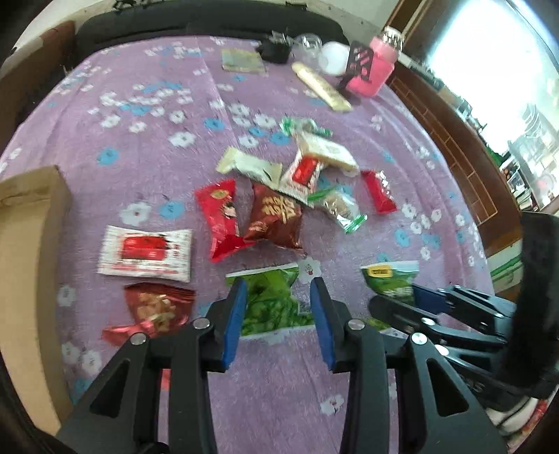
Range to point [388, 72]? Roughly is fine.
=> 31 cm from the camera.
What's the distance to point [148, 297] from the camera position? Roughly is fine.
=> Approximately 11 cm.
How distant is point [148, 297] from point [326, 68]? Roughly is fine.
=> Looks like 52 cm.
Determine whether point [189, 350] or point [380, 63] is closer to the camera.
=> That would be point [189, 350].
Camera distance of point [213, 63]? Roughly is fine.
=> Looks like 29 cm.
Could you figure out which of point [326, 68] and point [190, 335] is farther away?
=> My answer is point [326, 68].
